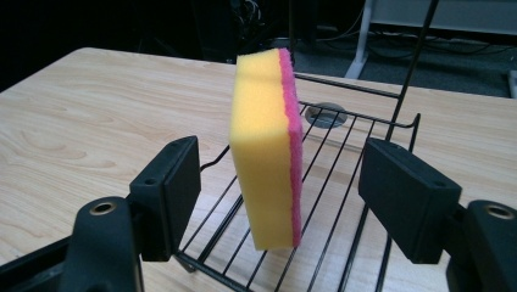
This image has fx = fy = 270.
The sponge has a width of 1.2 in.
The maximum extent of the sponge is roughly 4.8 in.
